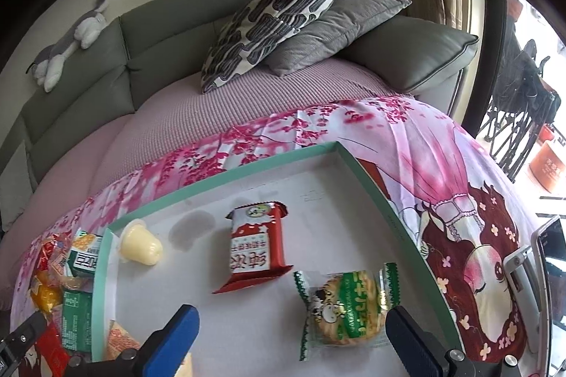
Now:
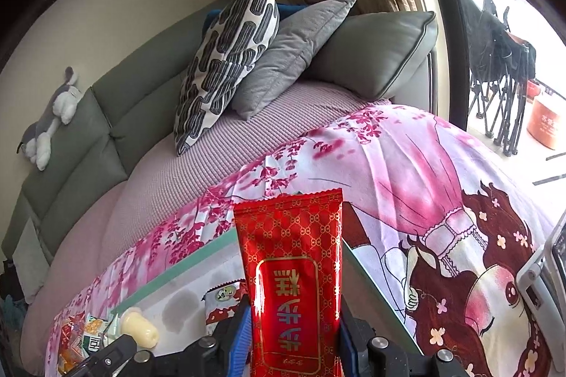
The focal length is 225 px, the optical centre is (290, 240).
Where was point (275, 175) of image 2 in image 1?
[306, 127]
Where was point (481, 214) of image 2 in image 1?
[481, 204]
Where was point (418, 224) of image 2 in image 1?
[431, 195]
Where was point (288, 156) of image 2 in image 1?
[320, 115]
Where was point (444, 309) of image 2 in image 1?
[448, 265]
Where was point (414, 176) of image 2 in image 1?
[431, 159]
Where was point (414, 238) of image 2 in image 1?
[427, 205]
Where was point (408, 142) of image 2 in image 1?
[429, 133]
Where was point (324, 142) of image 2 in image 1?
[356, 112]
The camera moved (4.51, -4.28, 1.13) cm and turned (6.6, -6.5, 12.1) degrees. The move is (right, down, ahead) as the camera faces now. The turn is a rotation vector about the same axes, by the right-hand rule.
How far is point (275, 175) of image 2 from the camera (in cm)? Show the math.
Same point in image 1: (306, 127)
Lens distortion: too large to triangulate
Depth ≈ 28.9 cm
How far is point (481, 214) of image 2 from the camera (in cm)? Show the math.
Same point in image 1: (481, 204)
Lens distortion: too large to triangulate
Depth ≈ 15.7 cm
